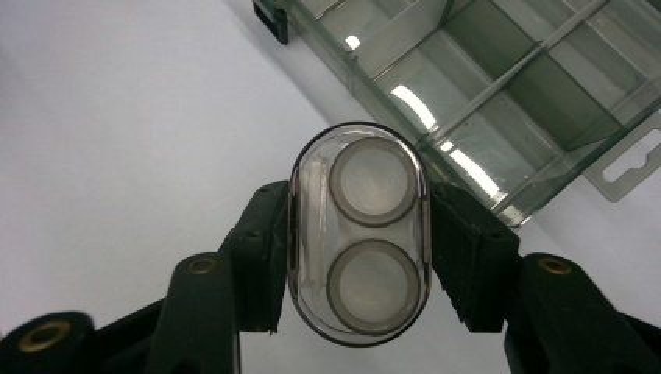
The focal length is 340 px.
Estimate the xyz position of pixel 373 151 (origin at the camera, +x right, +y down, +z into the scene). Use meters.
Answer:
(0.011, -0.009, 0.084)

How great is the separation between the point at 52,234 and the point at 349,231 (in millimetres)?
185

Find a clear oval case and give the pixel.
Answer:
(359, 234)

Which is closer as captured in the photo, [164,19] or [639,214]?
[639,214]

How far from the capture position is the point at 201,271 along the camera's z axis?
0.208 feet

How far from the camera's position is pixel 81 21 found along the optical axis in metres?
0.203

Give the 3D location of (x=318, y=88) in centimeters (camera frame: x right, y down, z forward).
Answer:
(-0.6, -5.5, 18.8)

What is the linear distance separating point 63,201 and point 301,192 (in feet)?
0.560

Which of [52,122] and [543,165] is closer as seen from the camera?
[543,165]

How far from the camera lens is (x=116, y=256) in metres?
0.179

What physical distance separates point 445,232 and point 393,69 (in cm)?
12.9

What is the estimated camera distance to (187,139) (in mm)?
187

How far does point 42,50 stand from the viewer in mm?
201

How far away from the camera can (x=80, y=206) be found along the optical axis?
0.605 feet

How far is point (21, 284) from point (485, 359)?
0.241 m

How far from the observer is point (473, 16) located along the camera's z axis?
0.164 m

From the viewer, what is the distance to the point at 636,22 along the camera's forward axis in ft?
0.583
